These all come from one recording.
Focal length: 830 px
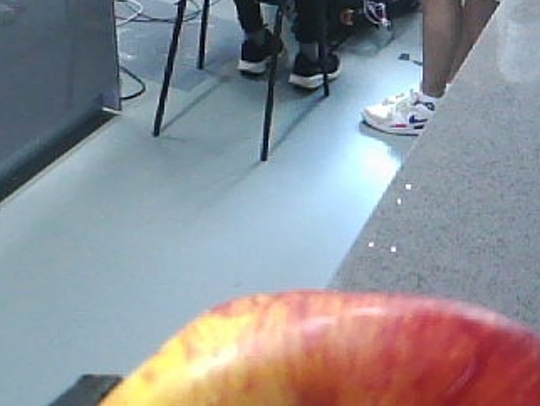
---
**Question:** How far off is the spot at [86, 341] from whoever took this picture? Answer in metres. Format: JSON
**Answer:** {"result_m": 1.90}

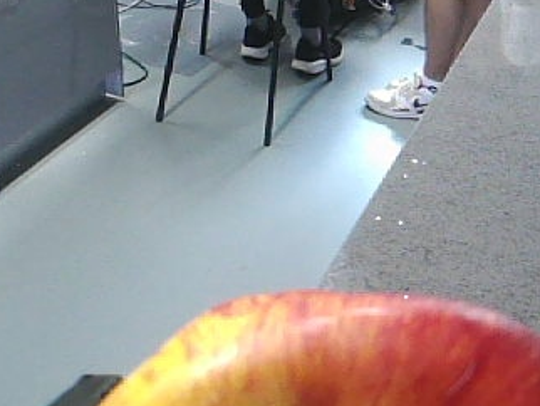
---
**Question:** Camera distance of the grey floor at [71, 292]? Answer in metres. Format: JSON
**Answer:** {"result_m": 1.99}

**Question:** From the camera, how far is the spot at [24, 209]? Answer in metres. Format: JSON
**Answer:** {"result_m": 2.26}

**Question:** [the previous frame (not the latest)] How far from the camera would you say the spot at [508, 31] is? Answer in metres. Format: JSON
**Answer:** {"result_m": 1.31}

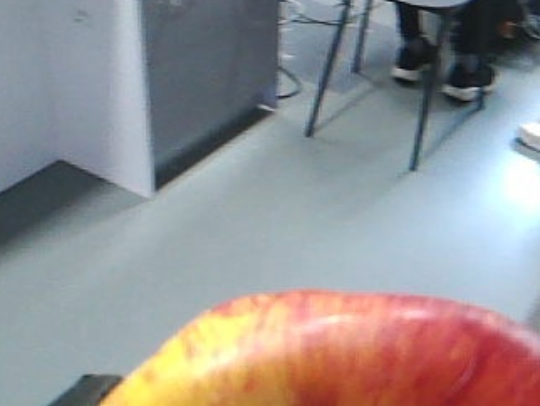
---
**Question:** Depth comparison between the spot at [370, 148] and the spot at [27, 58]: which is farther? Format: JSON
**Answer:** {"result": "spot at [370, 148]"}

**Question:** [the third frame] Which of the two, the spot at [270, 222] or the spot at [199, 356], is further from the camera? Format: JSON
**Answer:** {"result": "spot at [270, 222]"}

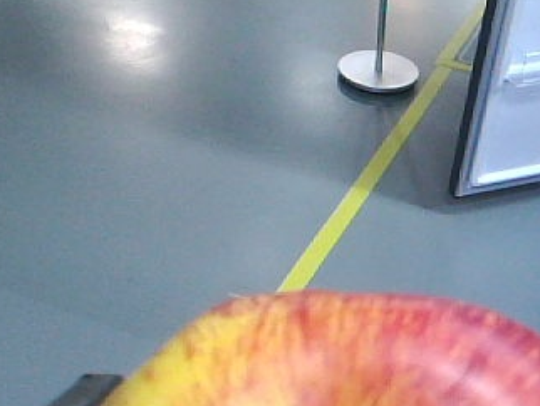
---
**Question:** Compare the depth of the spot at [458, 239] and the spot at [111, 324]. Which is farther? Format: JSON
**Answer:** {"result": "spot at [458, 239]"}

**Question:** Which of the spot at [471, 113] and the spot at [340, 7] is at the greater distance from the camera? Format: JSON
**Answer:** {"result": "spot at [340, 7]"}

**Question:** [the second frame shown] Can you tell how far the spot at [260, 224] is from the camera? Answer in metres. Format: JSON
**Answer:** {"result_m": 2.24}

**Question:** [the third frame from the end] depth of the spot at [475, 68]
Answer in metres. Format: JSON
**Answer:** {"result_m": 1.11}

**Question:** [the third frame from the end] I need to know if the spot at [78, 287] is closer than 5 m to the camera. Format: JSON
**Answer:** {"result": true}

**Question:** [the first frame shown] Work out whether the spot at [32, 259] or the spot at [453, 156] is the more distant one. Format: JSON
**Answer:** {"result": "spot at [32, 259]"}

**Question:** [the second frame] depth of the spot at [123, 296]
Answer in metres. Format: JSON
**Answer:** {"result_m": 1.99}

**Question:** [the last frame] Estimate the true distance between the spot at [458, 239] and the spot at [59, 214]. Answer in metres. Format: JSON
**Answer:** {"result_m": 1.00}

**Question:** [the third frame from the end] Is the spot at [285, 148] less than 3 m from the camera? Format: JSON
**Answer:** {"result": true}

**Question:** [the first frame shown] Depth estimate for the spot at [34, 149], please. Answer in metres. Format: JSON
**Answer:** {"result_m": 2.43}

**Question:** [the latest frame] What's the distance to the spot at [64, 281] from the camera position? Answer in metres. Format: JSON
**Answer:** {"result_m": 1.92}

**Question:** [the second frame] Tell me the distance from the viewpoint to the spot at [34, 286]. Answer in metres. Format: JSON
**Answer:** {"result_m": 2.01}

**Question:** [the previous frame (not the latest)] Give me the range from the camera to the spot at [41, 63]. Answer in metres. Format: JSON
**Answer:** {"result_m": 2.26}

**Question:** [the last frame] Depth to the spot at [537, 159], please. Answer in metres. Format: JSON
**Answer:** {"result_m": 2.18}

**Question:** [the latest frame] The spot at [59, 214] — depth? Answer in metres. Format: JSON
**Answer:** {"result_m": 2.12}

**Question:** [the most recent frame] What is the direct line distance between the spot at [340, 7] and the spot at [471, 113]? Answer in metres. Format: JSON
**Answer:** {"result_m": 1.40}

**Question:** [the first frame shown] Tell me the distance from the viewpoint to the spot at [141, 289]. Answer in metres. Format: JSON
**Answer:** {"result_m": 2.05}

